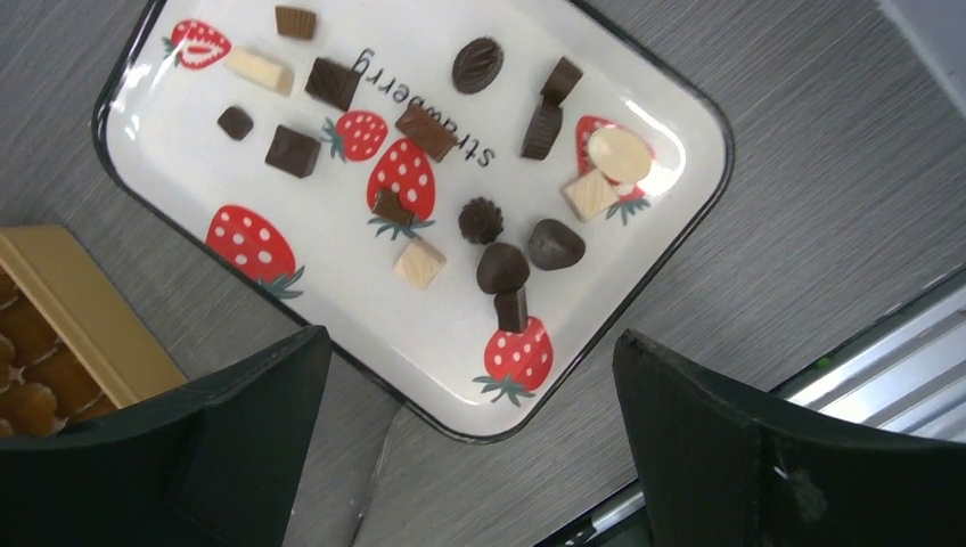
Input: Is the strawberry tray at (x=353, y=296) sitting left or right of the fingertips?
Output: left
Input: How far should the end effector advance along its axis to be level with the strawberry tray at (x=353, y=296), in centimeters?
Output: about 12.7 cm
